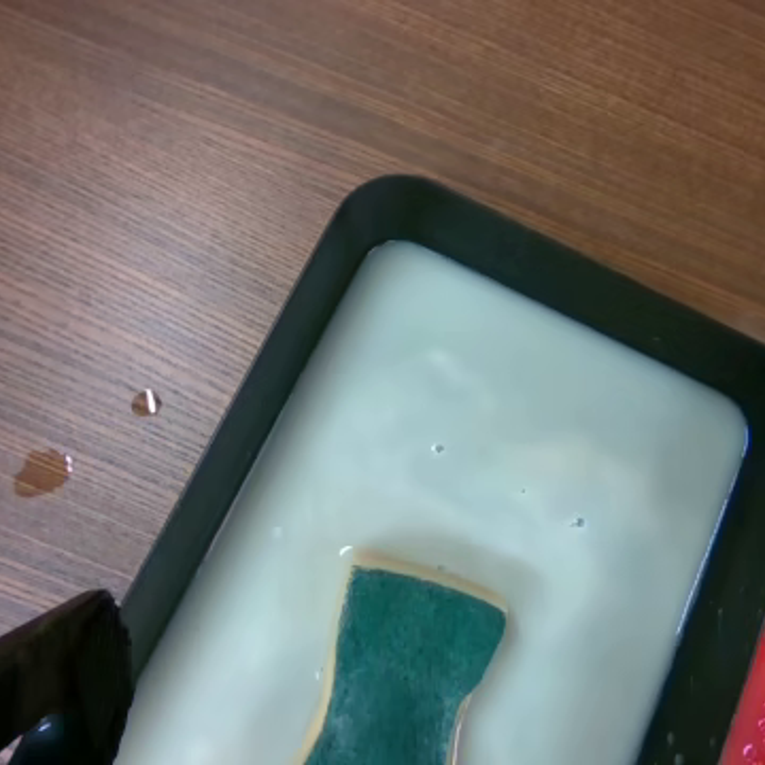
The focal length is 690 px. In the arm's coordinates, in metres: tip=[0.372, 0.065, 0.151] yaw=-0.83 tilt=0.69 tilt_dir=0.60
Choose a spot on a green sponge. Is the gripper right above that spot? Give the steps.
Green sponge: at (421, 623)
Spot straight below the gripper: (417, 574)
Offset right in the image ≈ 0.001 m
Offset up in the image ≈ -0.018 m
Image right, in the arm's axes = (cos(yaw), sin(yaw)) = (cos(-0.83), sin(-0.83)) = (0.675, -0.738)
Image up, in the arm's axes = (-sin(yaw), cos(yaw)) = (0.738, 0.675)
Move = offset right × image right + offset up × image up = 0.001 × (0.675, -0.738) + (-0.018) × (0.738, 0.675) = (-0.013, -0.013) m
Target = tip + move = (0.372, 0.065) + (-0.013, -0.013) = (0.359, 0.052) m
Length of the move = √((-0.013)² + (-0.013)²) = 0.018 m
Lined up (within 0.02 m)? 0.018 < 0.02, so yes
